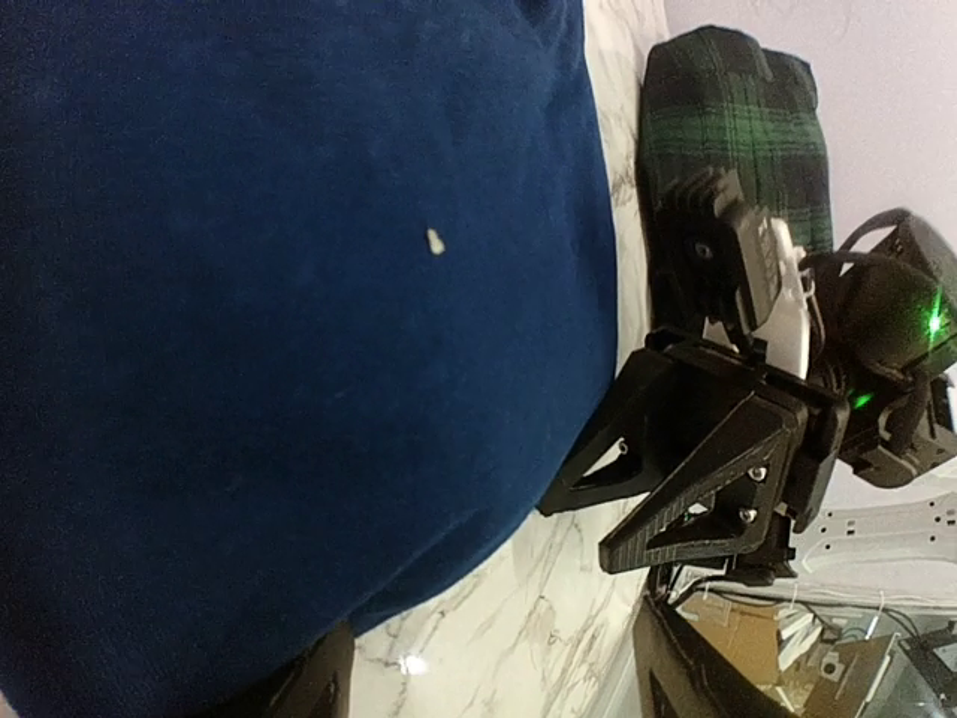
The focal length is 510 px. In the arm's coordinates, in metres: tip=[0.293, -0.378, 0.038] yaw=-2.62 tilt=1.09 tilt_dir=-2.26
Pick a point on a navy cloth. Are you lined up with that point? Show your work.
Navy cloth: at (284, 418)
Where the gripper would land, going straight down: (390, 596)
Offset right in the picture ≈ -0.025 m
Offset up in the picture ≈ 0.047 m
Picture right, in the arm's axes = (cos(yaw), sin(yaw)) = (cos(-2.62), sin(-2.62)) = (-0.867, -0.498)
Picture up, in the arm's axes = (-sin(yaw), cos(yaw)) = (0.498, -0.867)
Move = offset right × picture right + offset up × picture up = -0.025 × (-0.867, -0.498) + 0.047 × (0.498, -0.867) = (0.045, -0.028) m
Goal = tip + move = (0.293, -0.378) + (0.045, -0.028) = (0.338, -0.406) m
Distance to move = √(0.045² + (-0.028)²) = 0.053 m
Lined up (within 0.02 m)? 0.053 ≥ 0.02, so no
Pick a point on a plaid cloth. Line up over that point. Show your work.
Plaid cloth: at (728, 103)
Where the gripper would land, going straight down: (390, 596)
Offset right in the picture ≈ 0.285 m
Offset up in the picture ≈ 0.212 m
Picture right, in the arm's axes = (cos(yaw), sin(yaw)) = (cos(-2.62), sin(-2.62)) = (-0.867, -0.498)
Picture up, in the arm's axes = (-sin(yaw), cos(yaw)) = (0.498, -0.867)
Move = offset right × picture right + offset up × picture up = 0.285 × (-0.867, -0.498) + 0.212 × (0.498, -0.867) = (-0.142, -0.326) m
Goal = tip + move = (0.293, -0.378) + (-0.142, -0.326) = (0.151, -0.704) m
Distance to move = √((-0.142)² + (-0.326)²) = 0.356 m
Lined up before moving (within 0.02 m)? 0.356 ≥ 0.02, so no
